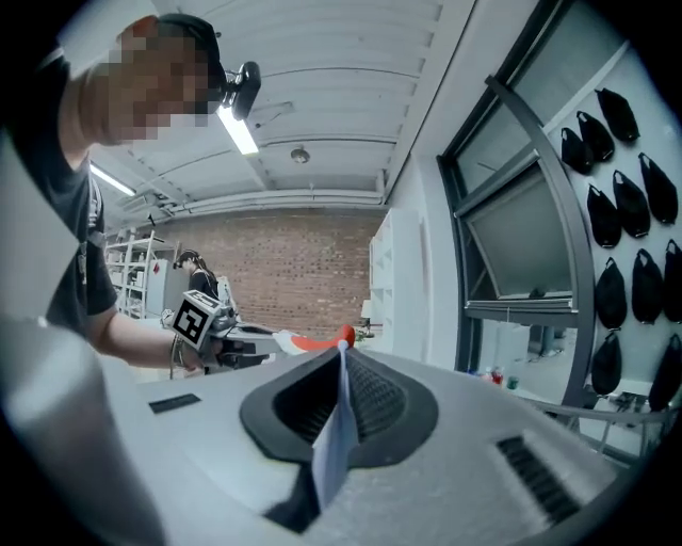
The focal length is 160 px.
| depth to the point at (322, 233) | 238 centimetres |
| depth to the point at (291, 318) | 218 centimetres |
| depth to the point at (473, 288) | 111 centimetres |
